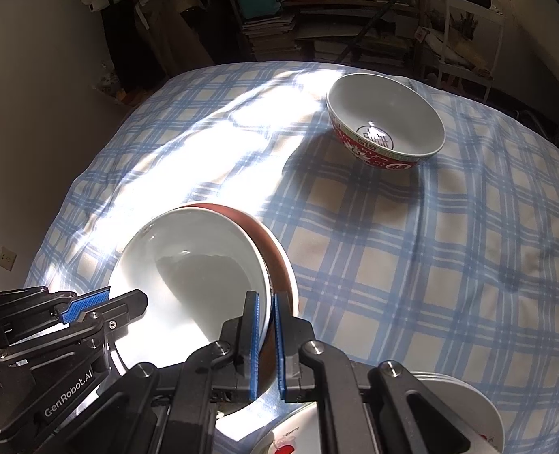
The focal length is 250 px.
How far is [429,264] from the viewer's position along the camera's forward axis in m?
0.165

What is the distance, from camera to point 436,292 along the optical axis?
15.5 centimetres

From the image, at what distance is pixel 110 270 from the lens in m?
0.215

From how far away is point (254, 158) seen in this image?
246 mm

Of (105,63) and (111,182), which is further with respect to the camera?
(105,63)

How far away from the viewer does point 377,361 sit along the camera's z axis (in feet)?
0.482

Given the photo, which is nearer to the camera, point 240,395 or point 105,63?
point 240,395

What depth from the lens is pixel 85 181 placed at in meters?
0.332

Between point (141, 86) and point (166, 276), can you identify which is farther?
point (141, 86)

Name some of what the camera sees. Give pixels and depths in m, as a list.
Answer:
- brown-rimmed dish [278,245]: 0.131 m

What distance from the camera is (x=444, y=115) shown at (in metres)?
0.233

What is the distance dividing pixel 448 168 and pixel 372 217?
102 millimetres

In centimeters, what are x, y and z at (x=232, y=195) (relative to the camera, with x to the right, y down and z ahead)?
(-4.3, -3.0, 22.7)

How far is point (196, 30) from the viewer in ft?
2.376

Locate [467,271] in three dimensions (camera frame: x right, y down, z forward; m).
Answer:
(0.149, 0.033, 0.154)

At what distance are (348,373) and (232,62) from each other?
114.1cm

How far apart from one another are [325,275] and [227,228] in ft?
0.276

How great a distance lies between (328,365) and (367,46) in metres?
0.999
